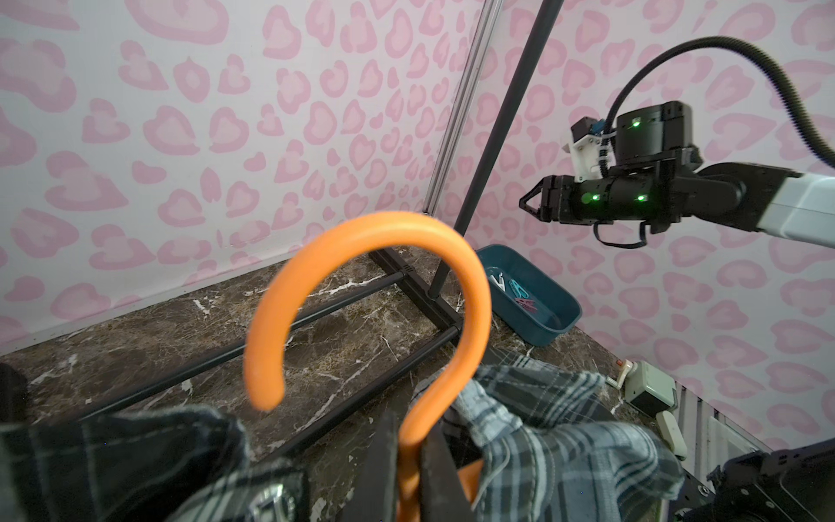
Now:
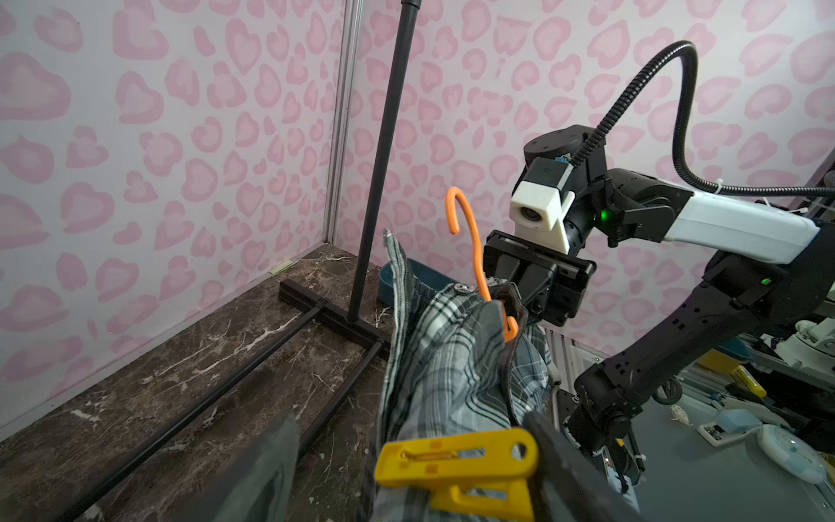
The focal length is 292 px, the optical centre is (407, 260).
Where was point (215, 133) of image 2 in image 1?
[341, 78]
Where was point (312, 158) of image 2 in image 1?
[429, 121]
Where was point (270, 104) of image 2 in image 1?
[398, 55]
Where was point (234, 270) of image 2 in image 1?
[336, 218]
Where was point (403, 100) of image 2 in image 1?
[545, 59]
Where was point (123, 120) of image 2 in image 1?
[265, 53]
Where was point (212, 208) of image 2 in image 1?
[327, 153]
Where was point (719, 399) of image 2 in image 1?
out of view
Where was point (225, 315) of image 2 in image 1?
hidden
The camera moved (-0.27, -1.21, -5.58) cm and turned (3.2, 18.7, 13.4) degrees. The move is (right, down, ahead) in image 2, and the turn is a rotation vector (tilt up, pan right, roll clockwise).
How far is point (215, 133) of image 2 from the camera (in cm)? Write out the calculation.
In image 1: (341, 78)
Lens distortion: small, but non-square pixels can throw off triangulation
Depth by eye: about 52.1 cm
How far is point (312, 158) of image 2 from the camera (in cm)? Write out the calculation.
In image 1: (429, 121)
Lens distortion: small, but non-square pixels can throw off triangulation
Depth by eye: about 78.4 cm
